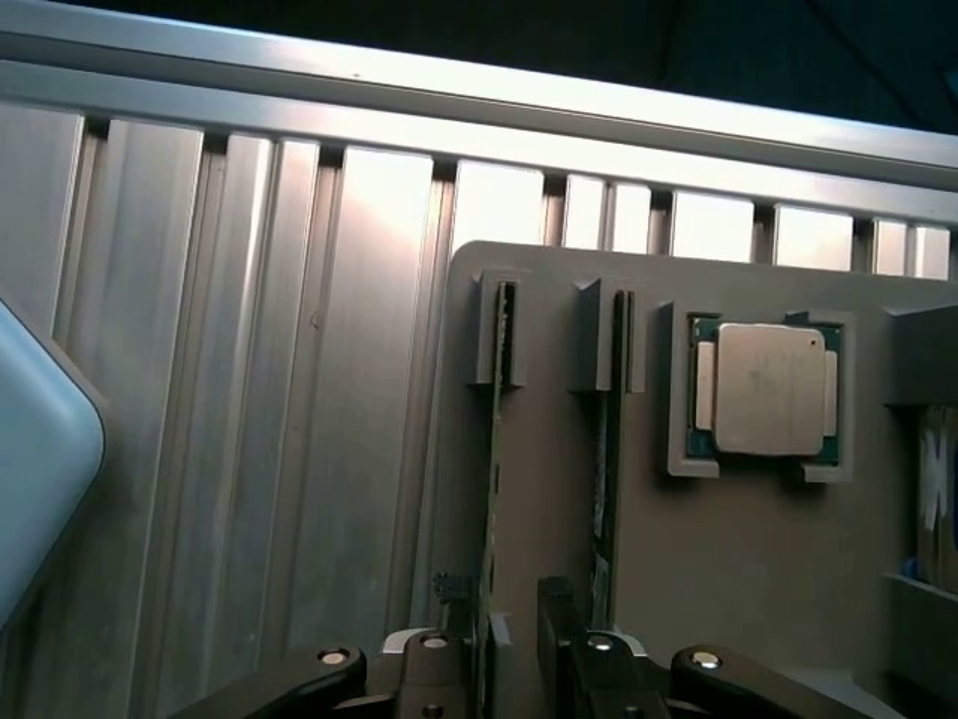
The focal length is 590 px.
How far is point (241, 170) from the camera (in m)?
0.205
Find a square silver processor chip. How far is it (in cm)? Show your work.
Location: (770, 366)
Edges: (768, 456), (772, 325)
Apparent size = √((772 − 768)² + (456 − 325)²) = 131 px
Physical size ≈ 4.3 cm
Distance = focal length × physical size / apparent size = 590 × 4.3 / 131 = 19.4 cm
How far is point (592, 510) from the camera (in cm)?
19.9
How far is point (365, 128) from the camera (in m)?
0.209
